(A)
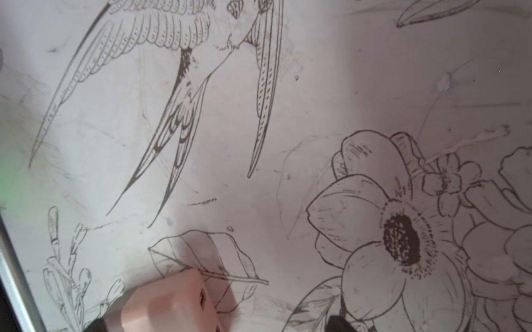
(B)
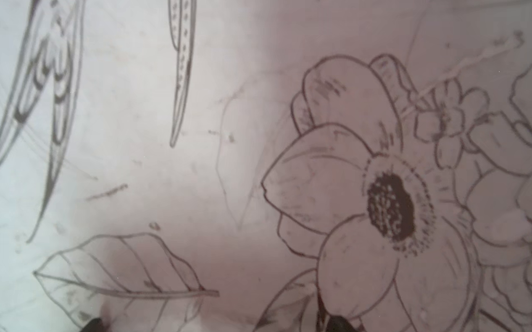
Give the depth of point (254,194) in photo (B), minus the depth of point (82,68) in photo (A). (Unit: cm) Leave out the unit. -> -3.3
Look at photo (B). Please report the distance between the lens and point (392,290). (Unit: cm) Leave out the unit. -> 10.7
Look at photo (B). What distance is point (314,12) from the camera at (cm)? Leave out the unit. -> 8.7
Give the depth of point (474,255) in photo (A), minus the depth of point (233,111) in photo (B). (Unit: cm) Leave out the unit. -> 5.6
